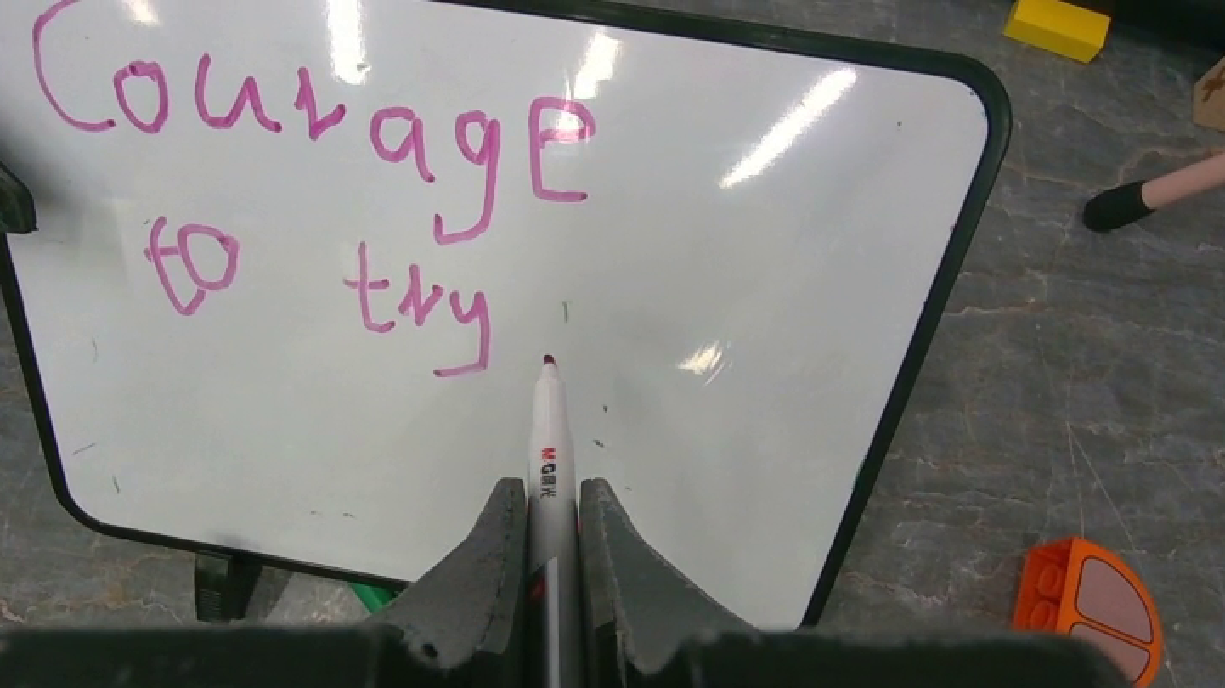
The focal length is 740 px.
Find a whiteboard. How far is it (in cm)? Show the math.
Pixel: (386, 196)
Opposite edges: (35, 233), (925, 346)
Apparent size = √((925 − 35)² + (346 − 233)²) = 897 px
True size ≈ 28.3 cm
Distance = focal length × true size / apparent size = 740 × 28.3 / 897 = 23.3 cm
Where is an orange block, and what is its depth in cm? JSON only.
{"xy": [1086, 602], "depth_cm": 28.0}
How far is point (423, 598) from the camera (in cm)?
8.7
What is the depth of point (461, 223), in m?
0.217
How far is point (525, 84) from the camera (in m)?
0.197
